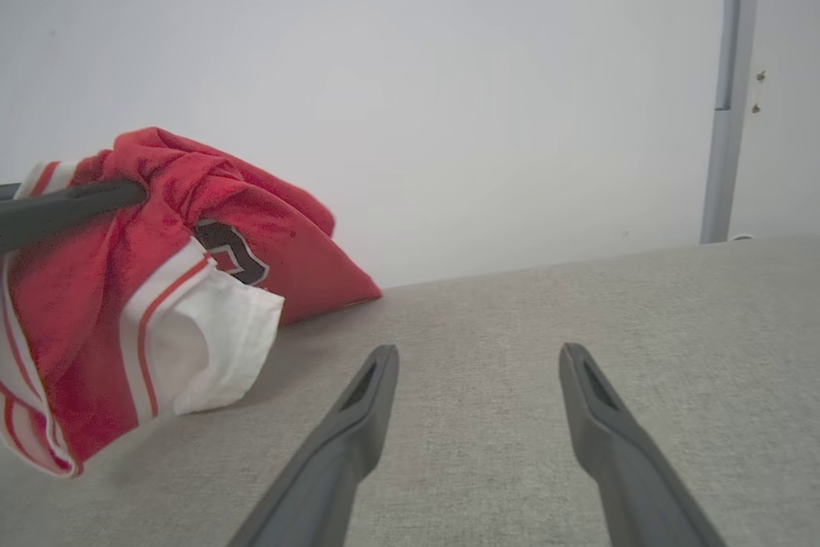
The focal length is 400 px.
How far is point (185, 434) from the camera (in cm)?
27.0
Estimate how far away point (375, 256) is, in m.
0.60
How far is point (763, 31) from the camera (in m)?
0.48
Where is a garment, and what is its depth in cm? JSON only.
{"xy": [117, 264], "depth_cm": 21.5}
